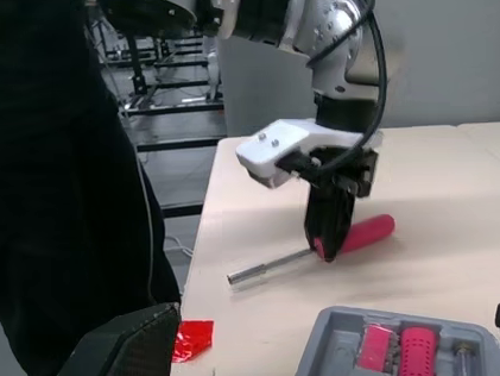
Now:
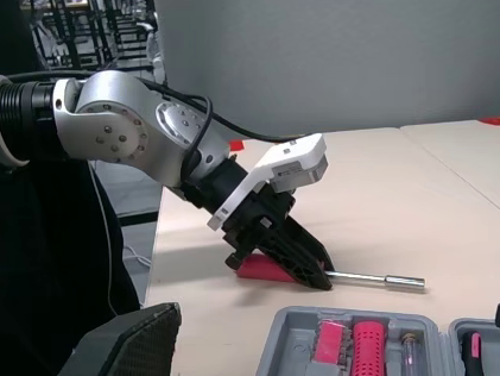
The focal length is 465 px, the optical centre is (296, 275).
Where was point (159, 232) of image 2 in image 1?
[203, 222]
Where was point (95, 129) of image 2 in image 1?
moved
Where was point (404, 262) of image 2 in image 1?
[459, 266]
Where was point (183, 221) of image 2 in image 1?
[228, 213]
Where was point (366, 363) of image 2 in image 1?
[415, 373]
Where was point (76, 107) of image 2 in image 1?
moved
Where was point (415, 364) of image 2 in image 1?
out of view
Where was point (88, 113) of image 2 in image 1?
moved
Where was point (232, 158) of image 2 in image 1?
moved
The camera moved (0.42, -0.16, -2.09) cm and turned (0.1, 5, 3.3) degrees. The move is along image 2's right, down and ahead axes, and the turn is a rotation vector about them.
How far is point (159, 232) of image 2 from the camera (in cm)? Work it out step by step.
Match in image 1: (203, 222)
Lens distortion: small
Corrected for the turn = (203, 222) rotated by (-0.1, -5, -3.3) degrees = (157, 228)
Parallax in y = 228 - 232 = -4 px, too small to triangulate
Depth by eye ~ 52.8 cm
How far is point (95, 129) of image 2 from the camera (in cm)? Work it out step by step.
Match in image 1: it moved, so can't triangulate
Depth by eye ~ 32.8 cm
